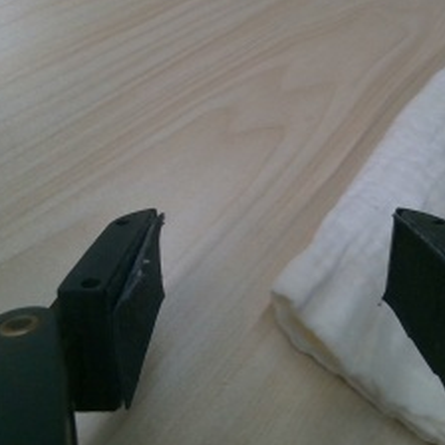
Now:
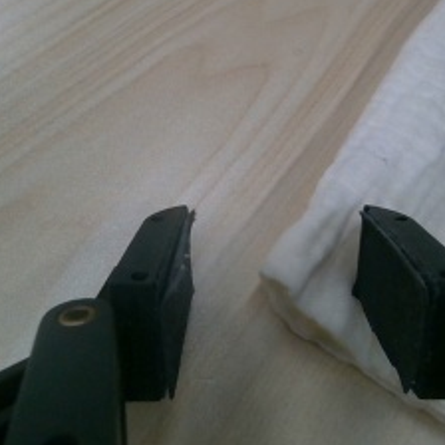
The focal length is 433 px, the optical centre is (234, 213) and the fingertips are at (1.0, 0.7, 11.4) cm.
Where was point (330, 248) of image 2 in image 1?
[330, 272]
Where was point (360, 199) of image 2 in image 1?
[355, 236]
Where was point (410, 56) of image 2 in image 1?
[400, 127]
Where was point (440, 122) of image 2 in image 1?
[423, 181]
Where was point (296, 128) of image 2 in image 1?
[305, 181]
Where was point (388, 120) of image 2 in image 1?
[380, 177]
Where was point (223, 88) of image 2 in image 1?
[246, 144]
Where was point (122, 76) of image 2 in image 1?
[163, 130]
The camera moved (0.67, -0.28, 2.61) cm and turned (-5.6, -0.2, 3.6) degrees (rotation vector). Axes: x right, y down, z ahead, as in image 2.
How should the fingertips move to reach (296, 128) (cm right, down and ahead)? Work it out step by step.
Match in image 1: (305, 181)
Lens distortion: small
Without the rotation = (305, 181) rotated by (5.6, 0.2, -3.6) degrees = (304, 133)
Parallax in x = 304 − 296 = 8 px, too small to triangulate
Estimated depth ≈ 14.2 cm
Right of the camera = (x − centre x) × depth / focal length = (296 − 234) × 14.2 / 433 = 2.0 cm
Down from the camera = (y − centre y) × depth / focal length = (128 − 213) × 14.2 / 433 = -2.8 cm
Offset = (right, down, depth) − fingertips = (2.0, -2.8, 14.2) − (1.0, 0.7, 11.4) = (1.0, -3.5, 2.8) cm
Is that point where the fingertips would close? no
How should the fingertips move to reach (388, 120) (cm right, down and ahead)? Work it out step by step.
Match in image 1: (380, 177)
Lens distortion: small
Without the rotation = (380, 177) rotated by (5.6, 0.2, -3.6) degrees = (380, 125)
Parallax in x = 380 − 388 = -8 px, too small to triangulate
Estimated depth ≈ 14.0 cm
Right of the camera = (x − centre x) × depth / focal length = (388 − 234) × 14.0 / 433 = 5.0 cm
Down from the camera = (y − centre y) × depth / focal length = (120 − 213) × 14.0 / 433 = -3.0 cm
Offset = (right, down, depth) − fingertips = (5.0, -3.0, 14.0) − (1.0, 0.7, 11.4) = (4.0, -3.7, 2.6) cm
Is that point where the fingertips would close? no
